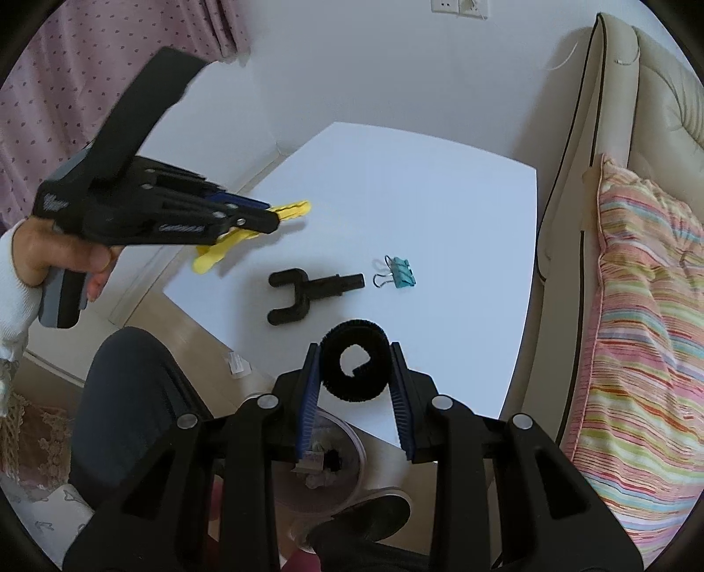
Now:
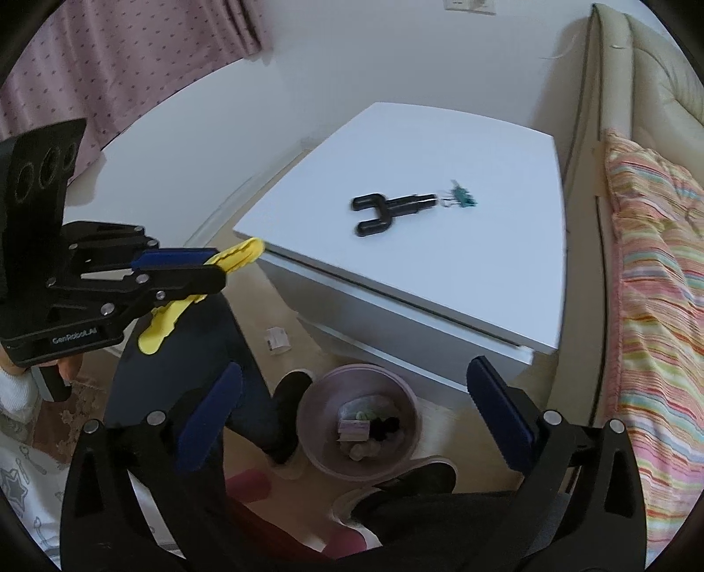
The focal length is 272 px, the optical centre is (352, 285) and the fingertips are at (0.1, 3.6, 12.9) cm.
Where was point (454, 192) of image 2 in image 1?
[391, 265]
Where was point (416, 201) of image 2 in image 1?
[339, 283]
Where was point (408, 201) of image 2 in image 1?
[328, 283]
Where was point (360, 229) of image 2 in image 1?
[270, 318]
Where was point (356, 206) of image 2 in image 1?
[273, 284]
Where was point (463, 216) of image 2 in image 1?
[397, 299]
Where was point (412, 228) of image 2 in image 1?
[333, 314]
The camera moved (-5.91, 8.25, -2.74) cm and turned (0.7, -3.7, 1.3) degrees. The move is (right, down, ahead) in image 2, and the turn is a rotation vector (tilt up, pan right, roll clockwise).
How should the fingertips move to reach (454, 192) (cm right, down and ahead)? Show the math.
In image 1: (391, 265)
Lens distortion: too large to triangulate
Estimated depth ≈ 26.0 cm
Right of the camera ≈ 10.8 cm
Down from the camera ≈ -9.9 cm
Offset = (right, down, depth) − fingertips = (10.8, -9.9, 26.0) − (0.1, 3.6, 12.9) = (10.7, -13.5, 13.1) cm
Between the fingers? no
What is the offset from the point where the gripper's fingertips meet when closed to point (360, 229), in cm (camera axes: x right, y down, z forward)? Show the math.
In image 1: (270, 318)
Lens distortion: small
Corrected for the turn = (270, 318) rotated by (-0.7, 3.7, -1.3) degrees = (289, 322)
Shift in y = 322 − 229 = 93 px
Pixels from centre = 322 − 285 = 37 px
Depth = (focal length × move down − pixels from centre × move ahead) ÷ shift = (272 × 8.25 − 37 × (-2.74)) ÷ 93 = (2244 − (-101.38)) ÷ 93 = 2345.38 ÷ 93 = 25.2 cm
Right of the camera = (x − centre x) × depth ÷ focal length = (360 − 352) × 25.2 ÷ 272 = 0.7 cm
Down from the camera = (y − centre y) × depth ÷ focal length = (229 − 285) × 25.2 ÷ 272 = -5.2 cm
Offset = (right, down, depth) − fingertips = (0.7, -5.2, 25.2) − (0.1, 3.6, 12.9) = (0.6, -8.8, 12.3) cm
Between the fingers? no
